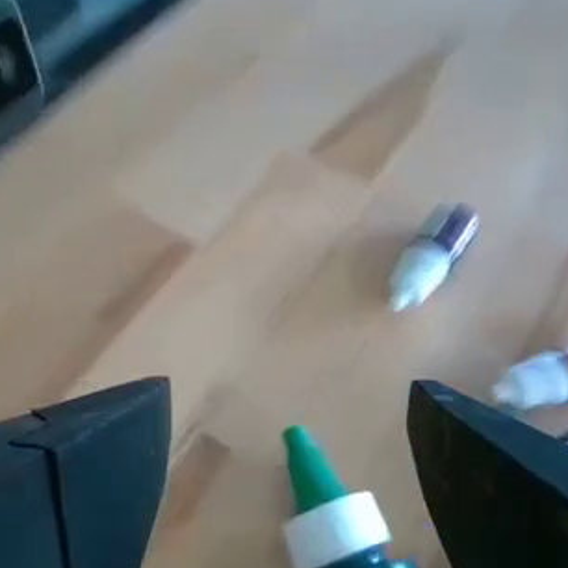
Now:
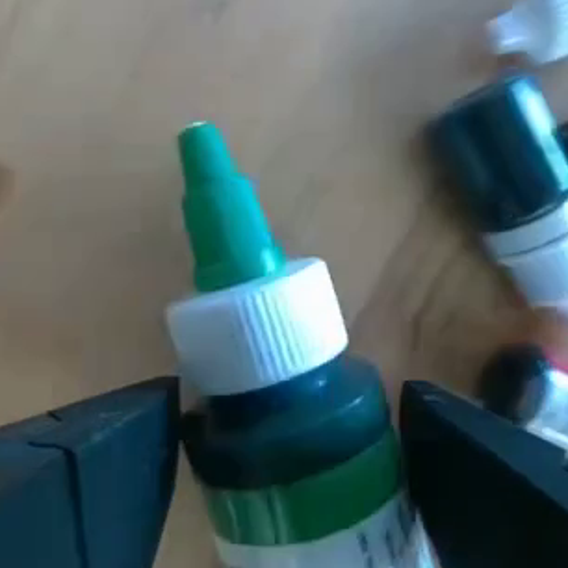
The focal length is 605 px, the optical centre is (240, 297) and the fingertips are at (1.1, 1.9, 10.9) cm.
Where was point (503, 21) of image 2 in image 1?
[497, 387]
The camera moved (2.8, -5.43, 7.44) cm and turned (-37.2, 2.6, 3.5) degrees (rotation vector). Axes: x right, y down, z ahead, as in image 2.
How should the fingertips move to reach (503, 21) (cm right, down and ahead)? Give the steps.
Match in image 1: (497, 387)
Lens distortion: small
With the camera's turn undone = (497, 387) rotated by (37.2, -2.6, -3.5) degrees = (489, -51)
Shift in y = -51 - 21 = -72 px
Pixels from centre = -51 - 297 = -348 px
Depth = (focal length * move down - pixels from centre * move ahead) / shift = (605 * (-5.43) - (-348) * 7.44) / (-72) = (-3285.15 - (-2589.12)) / (-72) = -696.03 / (-72) = 9.7 cm
Right of the camera = (x - centre x) * depth / focal length = (503 - 240) * 9.7 / 605 = 4.2 cm
Down from the camera = (y - centre y) * depth / focal length = (21 - 297) * 9.7 / 605 = -4.4 cm
Offset = (right, down, depth) - fingertips = (4.2, -4.4, 9.7) - (1.1, 1.9, 10.9) = (3.1, -6.3, -1.2) cm
Between the fingers? no
